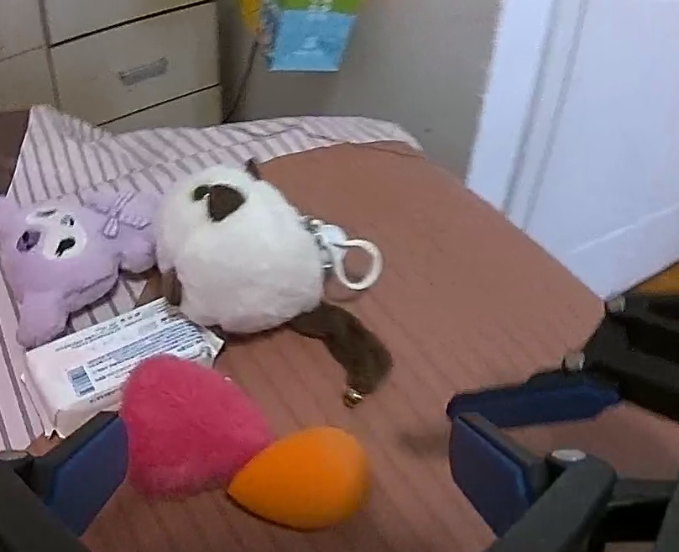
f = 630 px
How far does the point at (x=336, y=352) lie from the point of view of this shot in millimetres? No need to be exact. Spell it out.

three hundred millimetres

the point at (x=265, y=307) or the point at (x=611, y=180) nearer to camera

the point at (x=265, y=307)

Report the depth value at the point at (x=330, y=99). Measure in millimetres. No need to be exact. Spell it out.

nine hundred fifty millimetres

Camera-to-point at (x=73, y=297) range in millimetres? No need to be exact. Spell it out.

two hundred eighty-six millimetres

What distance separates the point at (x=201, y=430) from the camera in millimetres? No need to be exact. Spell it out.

two hundred twenty-eight millimetres

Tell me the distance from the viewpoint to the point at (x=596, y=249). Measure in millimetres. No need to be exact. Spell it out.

one thousand eighty-six millimetres

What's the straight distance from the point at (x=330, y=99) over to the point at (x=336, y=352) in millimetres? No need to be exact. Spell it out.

seven hundred twenty-one millimetres

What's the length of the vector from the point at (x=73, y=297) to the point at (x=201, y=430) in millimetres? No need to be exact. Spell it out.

one hundred eight millimetres

